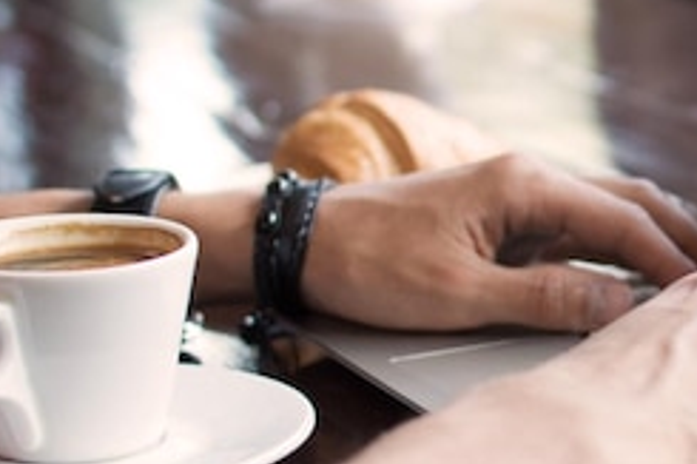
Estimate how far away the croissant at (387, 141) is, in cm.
109.9
